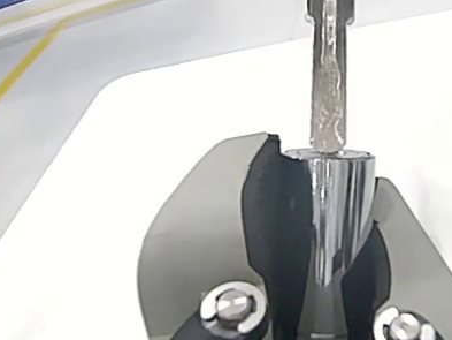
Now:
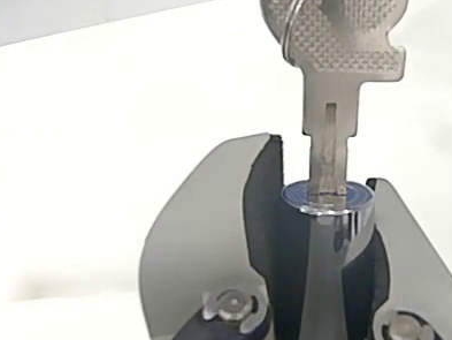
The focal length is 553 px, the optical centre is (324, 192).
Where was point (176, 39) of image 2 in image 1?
hidden
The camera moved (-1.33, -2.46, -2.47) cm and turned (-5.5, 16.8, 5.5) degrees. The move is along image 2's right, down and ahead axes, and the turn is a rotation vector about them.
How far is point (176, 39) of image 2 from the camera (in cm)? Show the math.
Same point in image 1: hidden, so can't triangulate
Depth ≈ 48.2 cm
